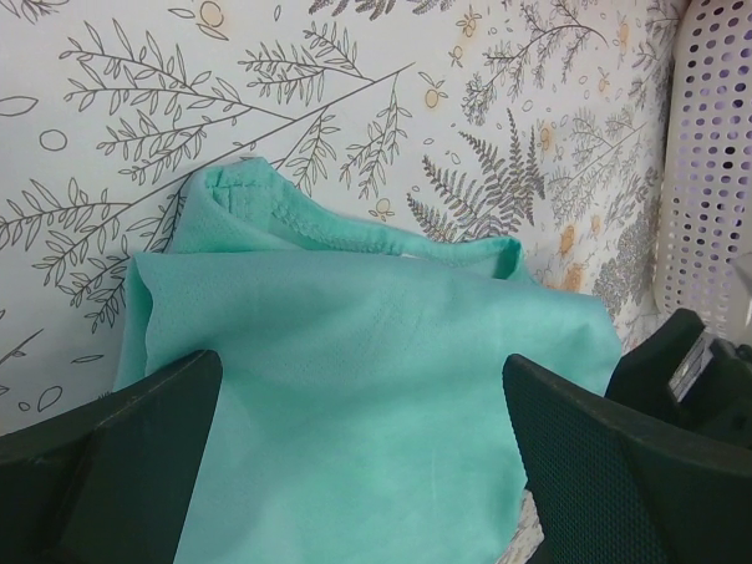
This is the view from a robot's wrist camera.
Query: If the white basket at (716, 186) gets towed away from the middle of the image, which side goes first, right or left?
Result: Right.
Query: In a list sorted by increasing x-coordinate, would an object exactly at the image centre come after or before the white basket at (716, 186)?
Result: Before.
